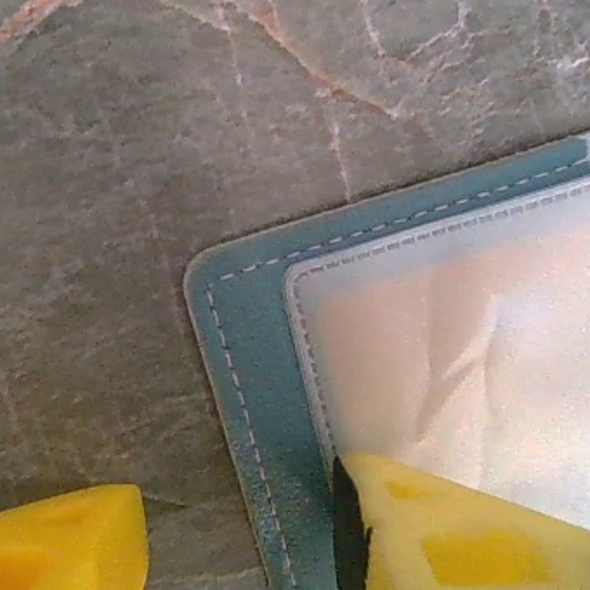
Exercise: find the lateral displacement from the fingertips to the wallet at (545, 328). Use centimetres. Right by 4.6 centimetres.
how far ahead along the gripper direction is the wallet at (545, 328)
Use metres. 0.016 metres.
